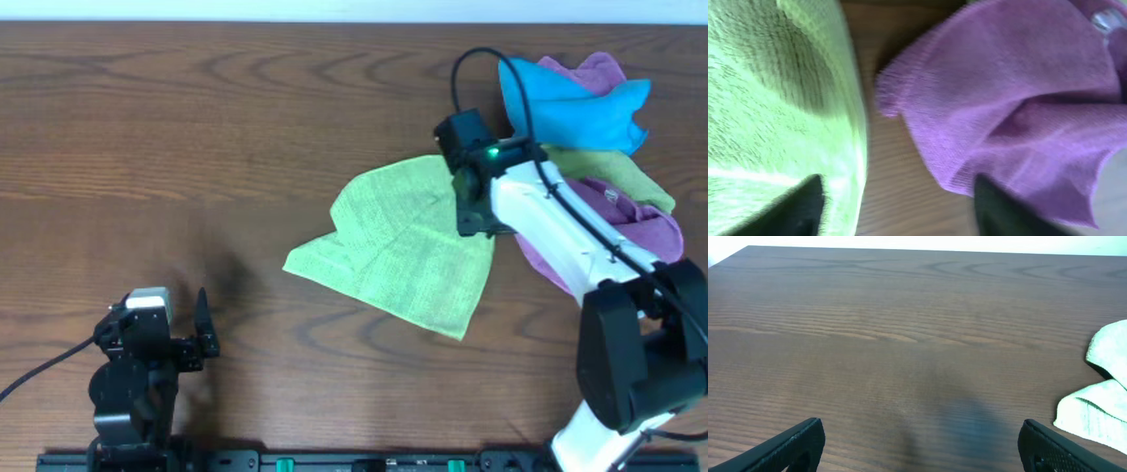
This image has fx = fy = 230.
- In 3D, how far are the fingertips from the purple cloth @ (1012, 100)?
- The purple cloth @ (1012, 100) sits 11.0 cm from the gripper's fingertips.
